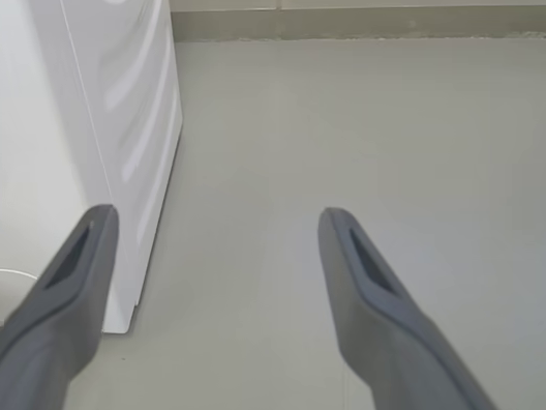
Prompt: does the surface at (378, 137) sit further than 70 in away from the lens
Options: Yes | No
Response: No

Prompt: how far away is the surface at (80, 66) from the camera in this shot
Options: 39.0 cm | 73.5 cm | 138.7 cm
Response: 39.0 cm

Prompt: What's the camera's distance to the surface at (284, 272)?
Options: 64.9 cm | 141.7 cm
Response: 64.9 cm

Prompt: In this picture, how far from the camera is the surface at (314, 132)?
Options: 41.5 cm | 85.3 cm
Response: 85.3 cm

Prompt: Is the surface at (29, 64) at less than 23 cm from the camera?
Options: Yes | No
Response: No

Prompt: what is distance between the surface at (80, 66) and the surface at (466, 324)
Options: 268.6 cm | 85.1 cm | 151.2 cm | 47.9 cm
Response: 47.9 cm

